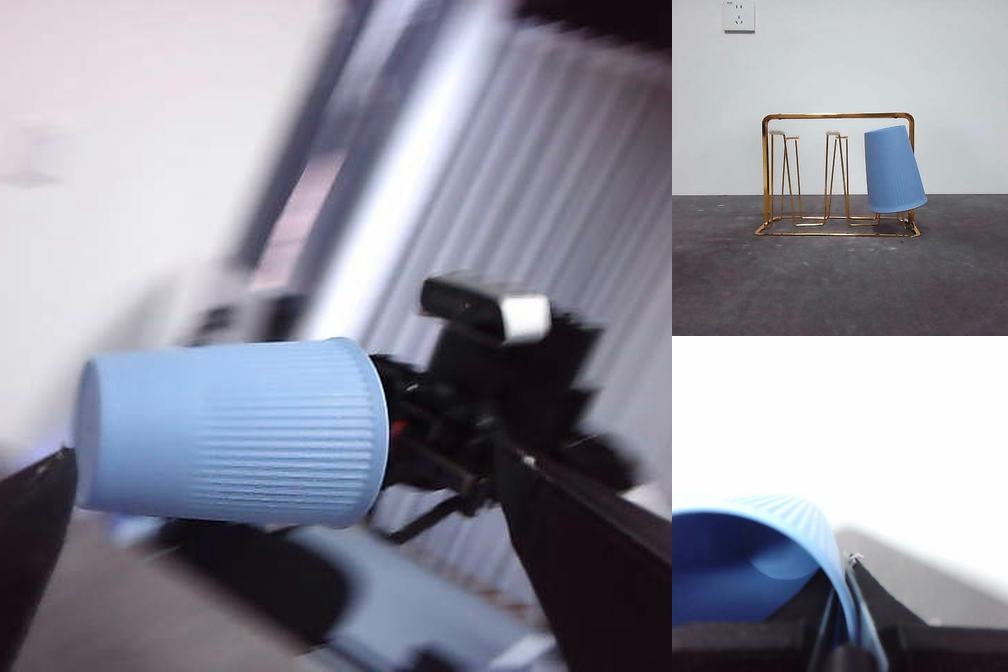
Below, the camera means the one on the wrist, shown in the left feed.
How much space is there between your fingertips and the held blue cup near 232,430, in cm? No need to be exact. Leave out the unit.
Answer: 11
